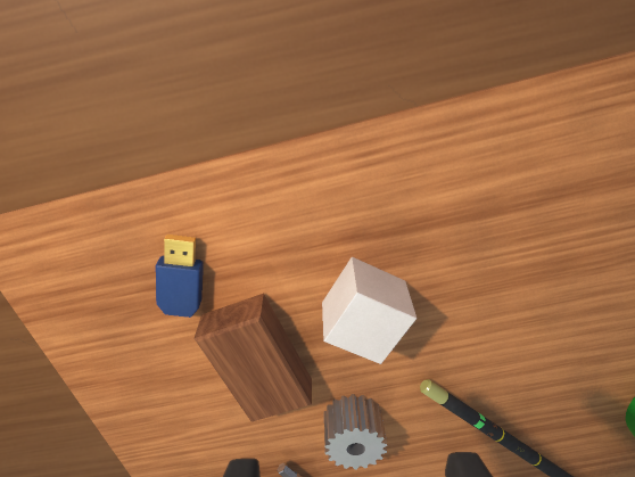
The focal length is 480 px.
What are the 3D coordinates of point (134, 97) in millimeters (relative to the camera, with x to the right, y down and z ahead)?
(-67, -52, 176)

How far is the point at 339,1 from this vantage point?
0.531 ft

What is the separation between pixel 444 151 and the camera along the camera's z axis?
7.31 inches

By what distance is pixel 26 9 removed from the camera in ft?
0.529

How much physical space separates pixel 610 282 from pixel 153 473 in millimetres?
262

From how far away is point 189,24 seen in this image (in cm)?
16.4

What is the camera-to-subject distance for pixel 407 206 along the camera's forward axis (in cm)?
19.7

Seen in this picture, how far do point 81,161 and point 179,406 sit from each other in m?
0.136

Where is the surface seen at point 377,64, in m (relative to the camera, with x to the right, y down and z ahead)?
(0.021, -0.062, 0.172)

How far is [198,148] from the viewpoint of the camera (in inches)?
7.29

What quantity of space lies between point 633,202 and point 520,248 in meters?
0.047

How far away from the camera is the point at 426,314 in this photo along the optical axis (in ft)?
0.732

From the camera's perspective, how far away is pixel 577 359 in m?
0.238
